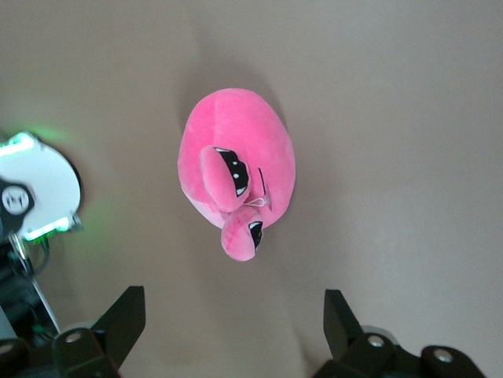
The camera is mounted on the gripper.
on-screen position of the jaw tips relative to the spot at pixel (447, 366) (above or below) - above
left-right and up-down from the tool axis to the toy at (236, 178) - 0.2 in to the left, then 2.5 in up
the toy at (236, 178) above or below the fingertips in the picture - above
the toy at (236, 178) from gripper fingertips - 5.5 in
